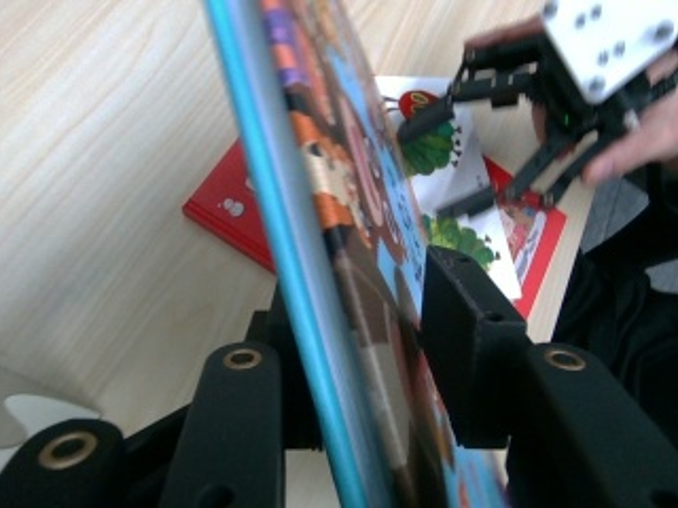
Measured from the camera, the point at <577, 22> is 225 millimeters away.
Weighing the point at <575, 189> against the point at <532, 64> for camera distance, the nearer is the point at <532, 64>.
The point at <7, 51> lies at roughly 288 millimeters from the camera.
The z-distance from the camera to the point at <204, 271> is 292 millimeters.
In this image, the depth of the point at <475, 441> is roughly 82 millimeters.
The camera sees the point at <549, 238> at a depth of 368 millimeters.
